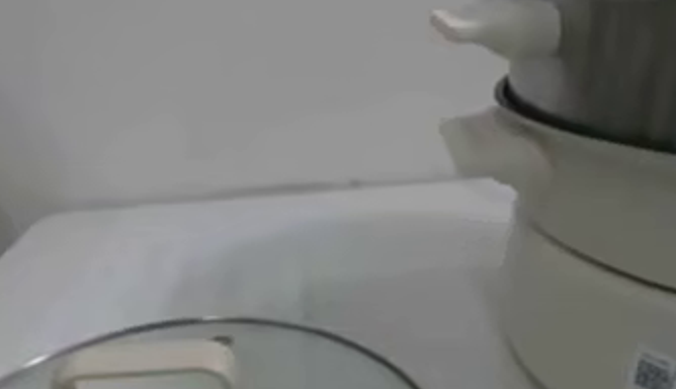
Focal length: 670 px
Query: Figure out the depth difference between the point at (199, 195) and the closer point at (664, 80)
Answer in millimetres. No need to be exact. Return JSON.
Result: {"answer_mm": 435}
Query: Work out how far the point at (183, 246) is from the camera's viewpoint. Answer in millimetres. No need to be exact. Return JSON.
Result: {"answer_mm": 573}
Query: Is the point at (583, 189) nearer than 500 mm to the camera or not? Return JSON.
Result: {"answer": true}
